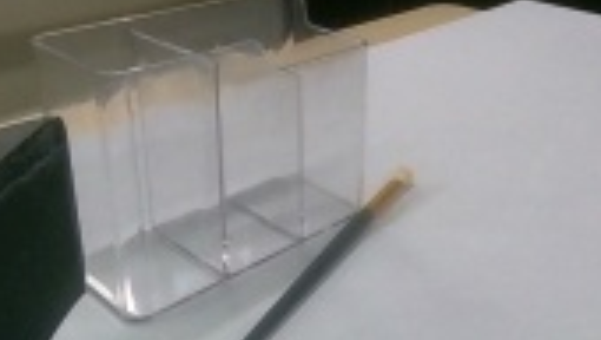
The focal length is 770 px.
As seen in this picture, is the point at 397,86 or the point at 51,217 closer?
the point at 51,217

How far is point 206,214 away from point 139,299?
0.131 ft

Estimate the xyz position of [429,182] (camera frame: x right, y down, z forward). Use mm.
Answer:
(69, 6, 405)

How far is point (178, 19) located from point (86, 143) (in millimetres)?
77

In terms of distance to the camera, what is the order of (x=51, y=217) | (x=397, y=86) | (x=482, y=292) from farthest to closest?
(x=397, y=86)
(x=482, y=292)
(x=51, y=217)

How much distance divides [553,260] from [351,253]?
0.293ft

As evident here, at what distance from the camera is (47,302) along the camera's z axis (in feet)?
0.279

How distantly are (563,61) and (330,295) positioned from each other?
0.348 meters

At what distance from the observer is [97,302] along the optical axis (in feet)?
1.035

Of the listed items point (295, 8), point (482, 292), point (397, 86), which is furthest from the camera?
point (397, 86)

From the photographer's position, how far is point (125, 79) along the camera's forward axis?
26.6cm

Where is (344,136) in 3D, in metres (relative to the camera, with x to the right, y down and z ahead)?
(0.021, -0.016, 0.347)

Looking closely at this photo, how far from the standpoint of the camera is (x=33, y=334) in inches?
3.24

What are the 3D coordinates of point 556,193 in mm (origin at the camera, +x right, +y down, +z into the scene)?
(134, 12, 392)

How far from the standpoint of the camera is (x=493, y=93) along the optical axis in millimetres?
516

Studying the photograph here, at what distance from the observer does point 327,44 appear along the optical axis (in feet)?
1.178

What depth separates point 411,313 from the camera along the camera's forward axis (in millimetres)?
304

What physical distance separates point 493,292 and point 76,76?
183 millimetres

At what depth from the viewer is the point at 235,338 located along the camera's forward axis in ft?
0.966

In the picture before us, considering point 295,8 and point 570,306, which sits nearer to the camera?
point 570,306

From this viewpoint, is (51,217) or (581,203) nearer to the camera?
(51,217)

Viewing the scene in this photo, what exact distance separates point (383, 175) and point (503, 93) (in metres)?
0.153

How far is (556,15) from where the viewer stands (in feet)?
2.263
